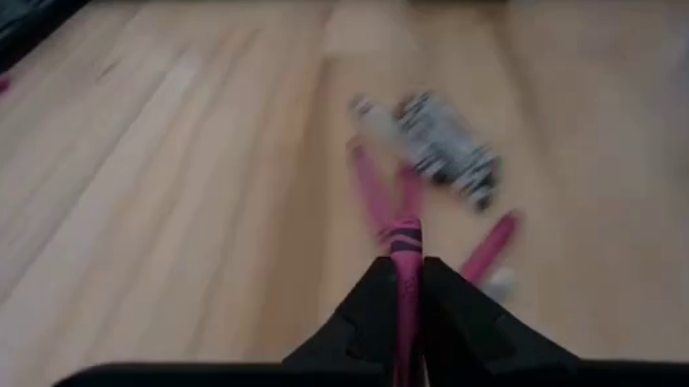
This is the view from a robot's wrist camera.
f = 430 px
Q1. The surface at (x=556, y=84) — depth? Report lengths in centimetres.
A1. Depth: 28 centimetres.

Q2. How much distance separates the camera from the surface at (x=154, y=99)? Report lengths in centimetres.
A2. Somewhere near 31 centimetres.

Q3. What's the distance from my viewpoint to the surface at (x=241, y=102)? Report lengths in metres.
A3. Roughly 0.30 metres.

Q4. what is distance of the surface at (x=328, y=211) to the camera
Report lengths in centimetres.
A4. Around 22 centimetres.

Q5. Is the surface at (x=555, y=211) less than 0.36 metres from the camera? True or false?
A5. true

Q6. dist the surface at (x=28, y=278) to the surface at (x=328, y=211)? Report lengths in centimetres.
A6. I get 14 centimetres.

